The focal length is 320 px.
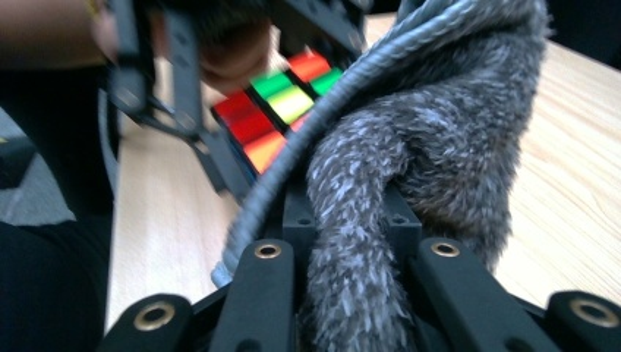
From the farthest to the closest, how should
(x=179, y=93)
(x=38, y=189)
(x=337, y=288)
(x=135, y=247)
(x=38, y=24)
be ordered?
(x=38, y=189)
(x=38, y=24)
(x=135, y=247)
(x=179, y=93)
(x=337, y=288)

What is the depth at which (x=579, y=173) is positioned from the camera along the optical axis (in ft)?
0.895

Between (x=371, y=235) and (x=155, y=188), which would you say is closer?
(x=371, y=235)

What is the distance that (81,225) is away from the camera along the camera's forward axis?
304 millimetres

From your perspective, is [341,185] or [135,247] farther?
[135,247]

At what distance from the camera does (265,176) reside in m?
0.087

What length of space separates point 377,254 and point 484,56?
62 mm

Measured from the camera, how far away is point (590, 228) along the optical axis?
9.12 inches

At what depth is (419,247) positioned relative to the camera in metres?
0.071

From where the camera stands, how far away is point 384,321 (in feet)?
0.203

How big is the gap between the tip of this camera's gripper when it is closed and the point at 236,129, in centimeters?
4.6

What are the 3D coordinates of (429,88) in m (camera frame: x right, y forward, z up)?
(0.033, 0.087, 0.024)

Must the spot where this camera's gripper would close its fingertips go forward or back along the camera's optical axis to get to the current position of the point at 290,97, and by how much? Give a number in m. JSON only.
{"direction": "forward", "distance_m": 0.019}

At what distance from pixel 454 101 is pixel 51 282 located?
10.29 inches

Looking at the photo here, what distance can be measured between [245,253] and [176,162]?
227mm

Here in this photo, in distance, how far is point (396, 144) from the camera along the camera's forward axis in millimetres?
84

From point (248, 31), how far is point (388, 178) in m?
0.121

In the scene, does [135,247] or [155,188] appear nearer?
[135,247]

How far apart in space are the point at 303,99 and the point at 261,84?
2.1 centimetres

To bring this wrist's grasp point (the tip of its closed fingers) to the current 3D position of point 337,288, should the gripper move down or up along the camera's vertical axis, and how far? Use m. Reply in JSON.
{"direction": "down", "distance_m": 0.017}

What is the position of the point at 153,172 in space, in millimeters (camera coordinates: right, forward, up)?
(-130, 262, 3)

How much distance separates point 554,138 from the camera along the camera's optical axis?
0.308 metres

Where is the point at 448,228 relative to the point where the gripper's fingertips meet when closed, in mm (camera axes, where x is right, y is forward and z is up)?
(33, -17, -9)

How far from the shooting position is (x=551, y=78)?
39.6 cm

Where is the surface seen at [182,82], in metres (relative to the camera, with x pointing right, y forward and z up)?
(-0.049, 0.121, 0.035)

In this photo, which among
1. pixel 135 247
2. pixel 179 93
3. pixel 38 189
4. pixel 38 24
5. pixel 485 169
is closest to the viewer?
pixel 485 169

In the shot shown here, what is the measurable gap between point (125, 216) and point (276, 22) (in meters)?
0.173
